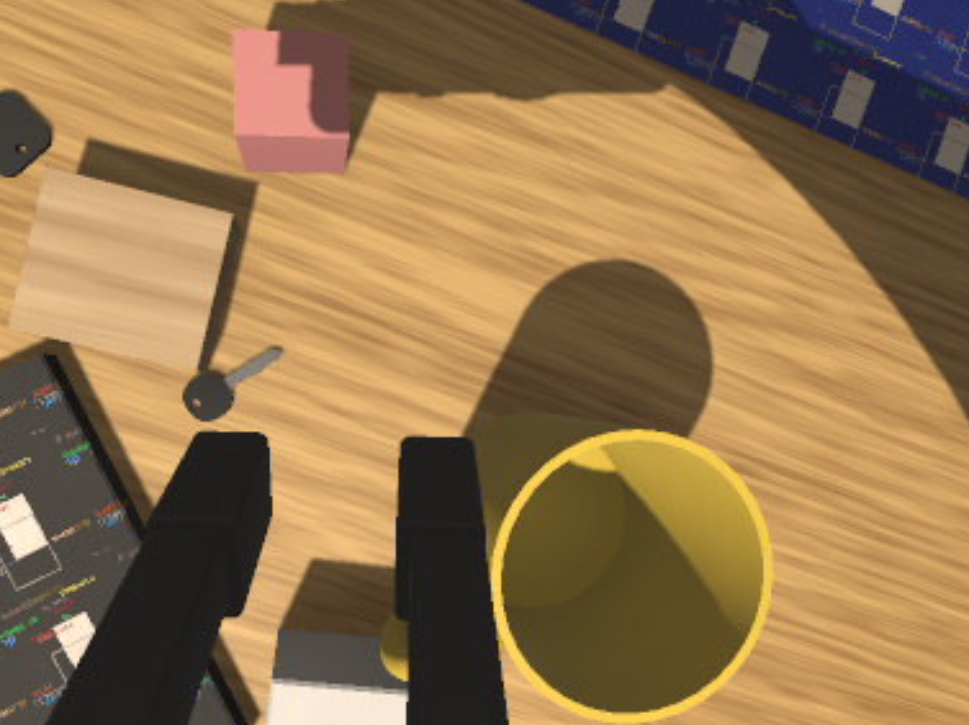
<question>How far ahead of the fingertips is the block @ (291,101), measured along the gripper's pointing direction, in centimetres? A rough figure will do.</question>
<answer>~20 centimetres</answer>
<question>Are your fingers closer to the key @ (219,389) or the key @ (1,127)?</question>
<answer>the key @ (219,389)</answer>
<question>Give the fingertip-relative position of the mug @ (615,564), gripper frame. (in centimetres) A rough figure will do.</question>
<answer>9 centimetres right, then 15 centimetres down, then 19 centimetres forward</answer>
